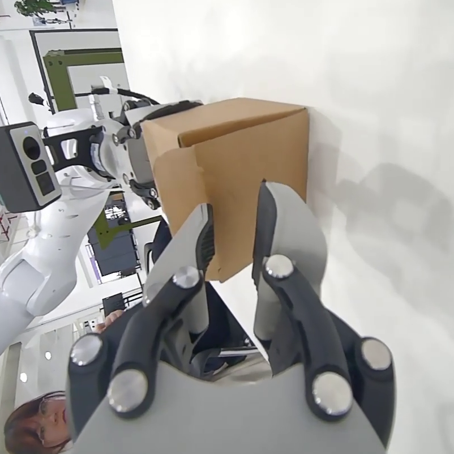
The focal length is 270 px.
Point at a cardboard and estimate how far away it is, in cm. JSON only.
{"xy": [215, 153], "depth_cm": 13.4}
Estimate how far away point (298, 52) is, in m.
0.152
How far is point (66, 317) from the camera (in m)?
5.460
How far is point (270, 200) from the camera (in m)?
0.106
